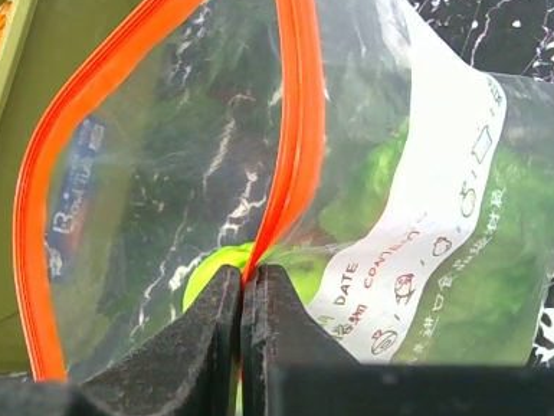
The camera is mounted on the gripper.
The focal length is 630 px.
| depth at the point at (176, 370) | 8.5 cm |
| depth of the point at (497, 69) | 38.8 cm |
| the point at (312, 58) distance from viewpoint | 13.7 cm |
| distance from camera to the point at (62, 30) | 41.0 cm |
